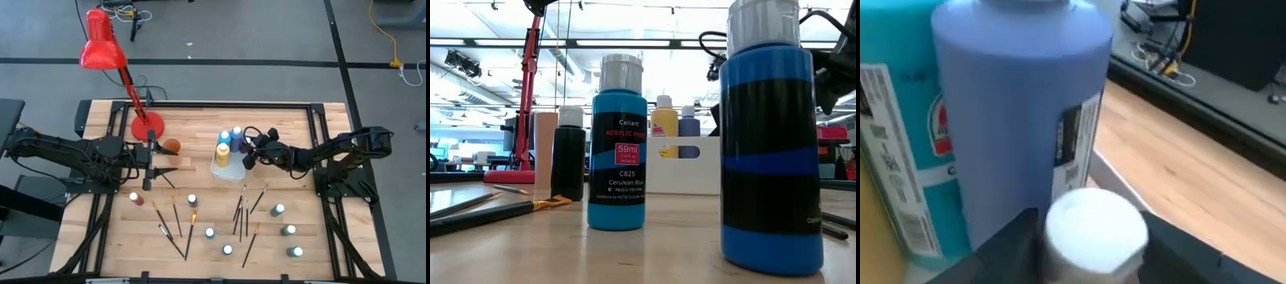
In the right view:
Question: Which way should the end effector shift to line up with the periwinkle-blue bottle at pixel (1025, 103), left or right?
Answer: Pretty sure it's left.

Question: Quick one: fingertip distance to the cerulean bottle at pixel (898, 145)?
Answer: Distance is 7.4 cm.

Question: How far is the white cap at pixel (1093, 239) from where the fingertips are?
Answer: Close to 2.1 cm.

